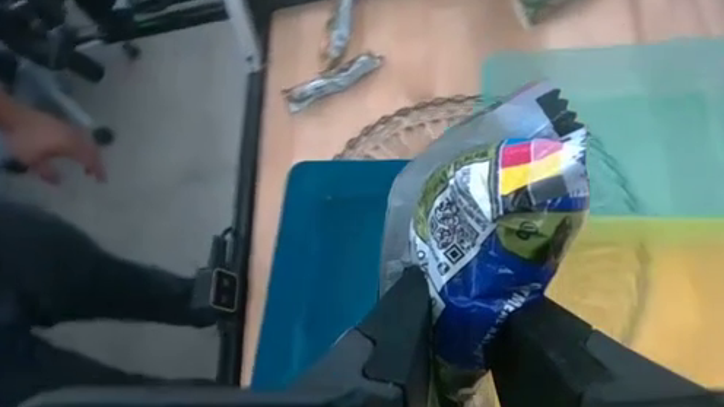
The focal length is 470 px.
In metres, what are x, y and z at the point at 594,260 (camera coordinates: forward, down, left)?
(0.453, 0.057, -0.233)

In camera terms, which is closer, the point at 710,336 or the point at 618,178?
the point at 710,336

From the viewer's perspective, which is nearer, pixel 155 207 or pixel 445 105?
pixel 445 105

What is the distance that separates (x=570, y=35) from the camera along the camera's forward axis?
555 millimetres

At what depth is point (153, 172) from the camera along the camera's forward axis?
5.244ft

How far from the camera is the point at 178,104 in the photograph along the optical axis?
1.68 metres

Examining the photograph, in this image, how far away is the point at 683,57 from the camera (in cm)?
49.8

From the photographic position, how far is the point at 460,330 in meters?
0.09

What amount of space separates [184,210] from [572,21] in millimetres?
1272

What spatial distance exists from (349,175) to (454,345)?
42.9cm

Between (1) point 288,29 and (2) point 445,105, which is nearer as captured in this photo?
(2) point 445,105

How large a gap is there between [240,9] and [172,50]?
1294mm

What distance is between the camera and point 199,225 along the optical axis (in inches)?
58.27

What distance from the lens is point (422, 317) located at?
78mm

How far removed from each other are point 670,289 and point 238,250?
1.517ft

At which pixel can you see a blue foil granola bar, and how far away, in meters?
(498, 229), 0.078 meters

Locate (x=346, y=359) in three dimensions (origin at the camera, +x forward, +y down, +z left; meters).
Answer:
(0.065, 0.021, 0.002)

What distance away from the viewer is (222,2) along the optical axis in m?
0.72
